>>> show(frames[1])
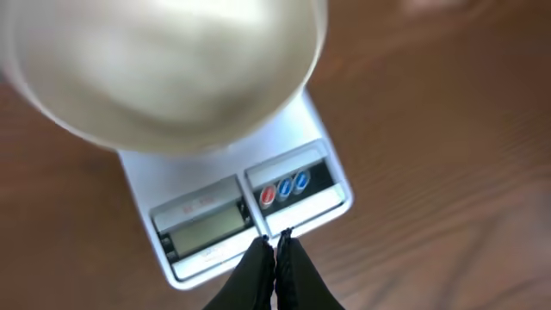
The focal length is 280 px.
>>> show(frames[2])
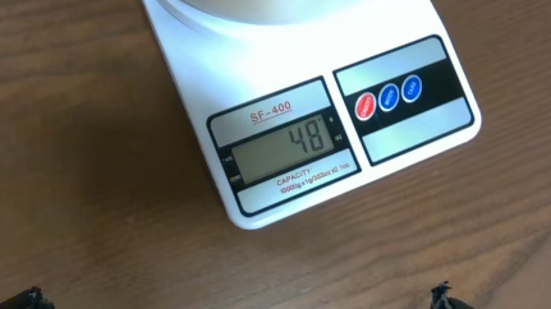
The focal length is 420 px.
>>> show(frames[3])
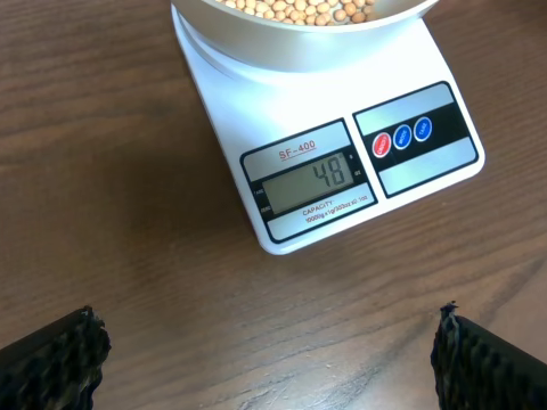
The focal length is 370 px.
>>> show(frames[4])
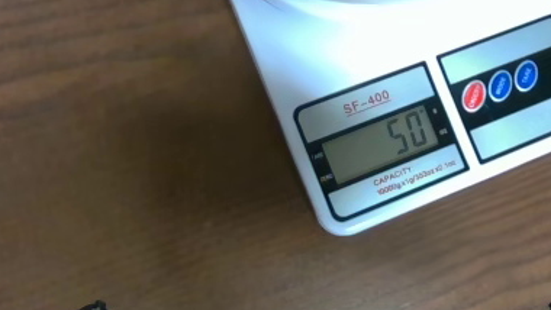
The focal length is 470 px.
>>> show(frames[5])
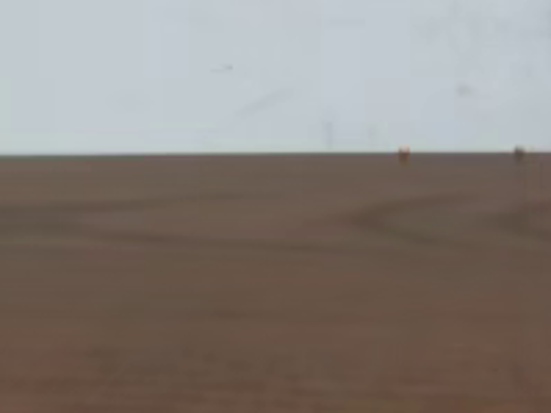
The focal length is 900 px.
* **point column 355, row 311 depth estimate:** 44.0 centimeters
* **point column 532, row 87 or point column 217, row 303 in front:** Point column 217, row 303
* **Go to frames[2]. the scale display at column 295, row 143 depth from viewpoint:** 21.8 centimeters
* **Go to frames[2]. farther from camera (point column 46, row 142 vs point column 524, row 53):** Point column 524, row 53
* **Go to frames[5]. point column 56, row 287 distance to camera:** 48.4 centimeters
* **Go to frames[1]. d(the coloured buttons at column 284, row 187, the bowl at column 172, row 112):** 10.0 centimeters
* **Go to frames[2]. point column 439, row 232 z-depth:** 23.6 centimeters
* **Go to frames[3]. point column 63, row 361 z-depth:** 8.3 centimeters
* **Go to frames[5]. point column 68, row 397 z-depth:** 39.5 centimeters
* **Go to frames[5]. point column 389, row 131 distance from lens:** 61.1 centimeters
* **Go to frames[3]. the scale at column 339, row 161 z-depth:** 21.9 centimeters
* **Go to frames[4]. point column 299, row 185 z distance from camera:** 22.7 centimeters
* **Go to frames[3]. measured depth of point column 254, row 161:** 21.3 centimeters
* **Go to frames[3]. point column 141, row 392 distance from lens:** 20.3 centimeters
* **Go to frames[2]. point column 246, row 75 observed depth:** 21.9 centimeters
